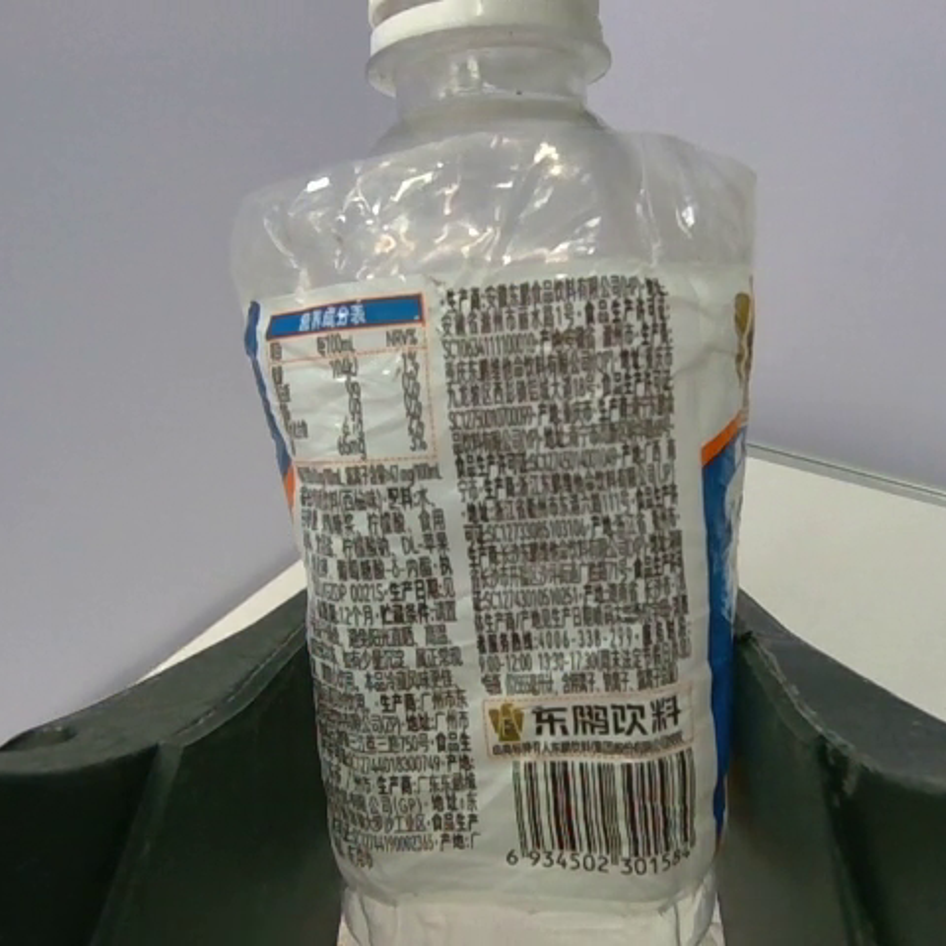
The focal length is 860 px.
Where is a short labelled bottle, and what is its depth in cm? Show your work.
Position in the image: (525, 554)
Endpoints: (280, 473), (742, 473)
Apparent size = 742 - 280 = 462 px
Real size ≈ 5.0 cm
Distance from the camera = focal length · real size / apparent size = 860 · 5.0 / 462 = 9.3 cm
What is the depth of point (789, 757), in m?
0.08
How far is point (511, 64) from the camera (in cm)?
9.5
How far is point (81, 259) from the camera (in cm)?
61.6
